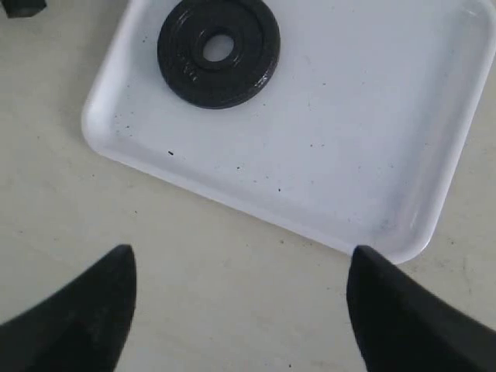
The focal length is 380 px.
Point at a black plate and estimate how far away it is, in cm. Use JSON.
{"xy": [218, 50], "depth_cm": 29.3}
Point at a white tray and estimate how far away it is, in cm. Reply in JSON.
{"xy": [364, 148], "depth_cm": 26.5}
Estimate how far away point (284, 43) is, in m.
0.287
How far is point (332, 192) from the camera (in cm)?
26.4
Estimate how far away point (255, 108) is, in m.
0.284
